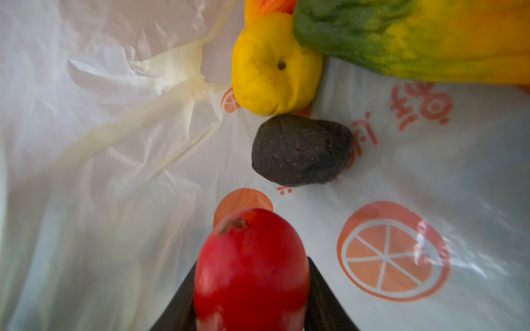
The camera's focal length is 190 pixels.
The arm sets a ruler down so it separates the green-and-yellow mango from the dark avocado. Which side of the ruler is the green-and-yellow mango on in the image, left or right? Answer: Right.
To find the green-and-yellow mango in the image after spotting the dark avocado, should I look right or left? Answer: Right.
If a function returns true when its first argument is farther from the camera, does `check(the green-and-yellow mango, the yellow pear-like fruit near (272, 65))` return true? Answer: No.
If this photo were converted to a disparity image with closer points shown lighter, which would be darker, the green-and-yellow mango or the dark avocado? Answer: The dark avocado.
